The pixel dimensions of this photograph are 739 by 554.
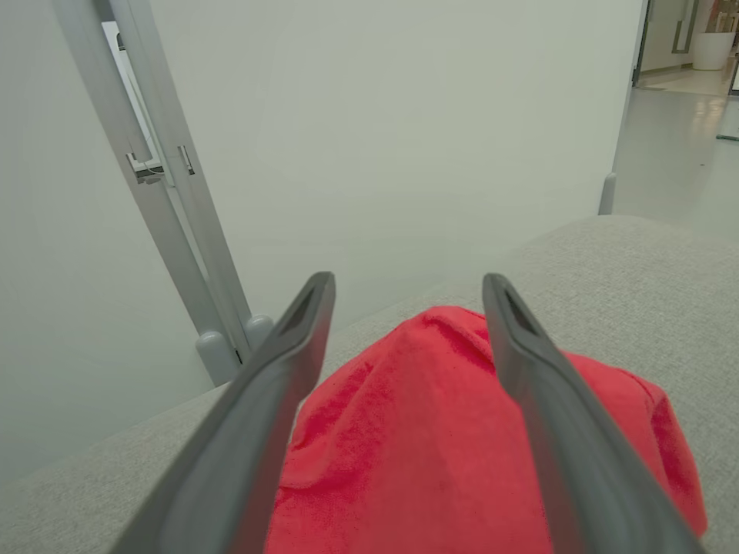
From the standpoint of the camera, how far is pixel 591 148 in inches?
32.95

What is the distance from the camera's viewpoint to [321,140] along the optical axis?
52.8cm

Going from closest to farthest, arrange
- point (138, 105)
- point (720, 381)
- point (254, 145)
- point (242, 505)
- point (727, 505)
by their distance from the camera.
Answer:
point (242, 505)
point (727, 505)
point (720, 381)
point (138, 105)
point (254, 145)

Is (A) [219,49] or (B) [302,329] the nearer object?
(B) [302,329]

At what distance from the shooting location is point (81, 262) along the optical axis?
1.508ft

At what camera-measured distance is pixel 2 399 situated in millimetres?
477

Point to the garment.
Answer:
(412,432)

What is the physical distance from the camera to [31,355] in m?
0.474

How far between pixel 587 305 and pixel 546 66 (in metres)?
0.564

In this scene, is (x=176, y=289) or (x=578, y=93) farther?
(x=578, y=93)

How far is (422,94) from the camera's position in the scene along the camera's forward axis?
57.2cm

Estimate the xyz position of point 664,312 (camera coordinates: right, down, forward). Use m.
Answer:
(0.253, 0.031, 0.302)

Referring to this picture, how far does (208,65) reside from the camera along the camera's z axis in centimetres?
43.0

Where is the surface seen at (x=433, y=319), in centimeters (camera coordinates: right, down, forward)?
(2.7, 1.8, 15.8)

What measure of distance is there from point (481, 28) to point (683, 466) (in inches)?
25.35

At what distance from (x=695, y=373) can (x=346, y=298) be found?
1.623ft

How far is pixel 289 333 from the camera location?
85mm

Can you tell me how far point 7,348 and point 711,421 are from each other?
0.683 metres
